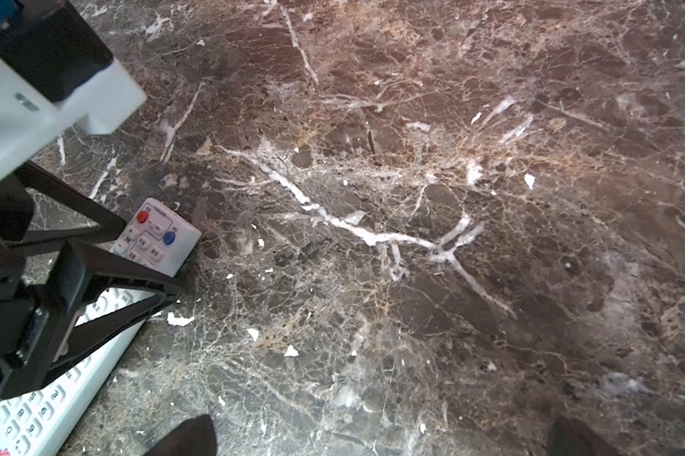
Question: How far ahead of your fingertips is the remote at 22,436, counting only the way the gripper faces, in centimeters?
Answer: 7.8 centimeters

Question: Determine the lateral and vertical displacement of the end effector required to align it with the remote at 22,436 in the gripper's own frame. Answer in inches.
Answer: left by 8.5 inches and down by 4.2 inches

